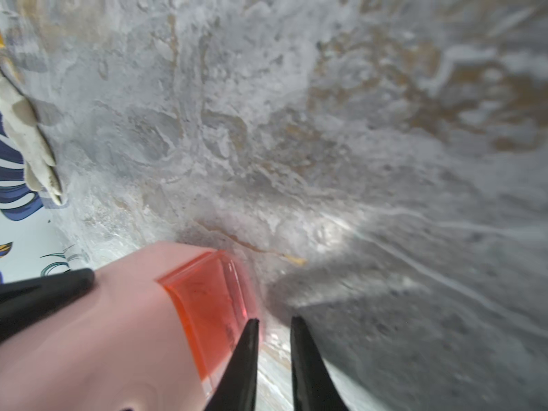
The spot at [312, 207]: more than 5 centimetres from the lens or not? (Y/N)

Y

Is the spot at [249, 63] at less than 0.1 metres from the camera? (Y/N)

Y

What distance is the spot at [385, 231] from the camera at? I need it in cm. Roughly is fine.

That's 6 centimetres.

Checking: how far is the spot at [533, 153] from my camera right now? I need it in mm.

I'd say 41 millimetres.

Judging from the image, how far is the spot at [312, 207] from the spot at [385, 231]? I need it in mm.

22 millimetres

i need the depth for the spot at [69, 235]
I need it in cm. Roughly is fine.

37 centimetres or so.

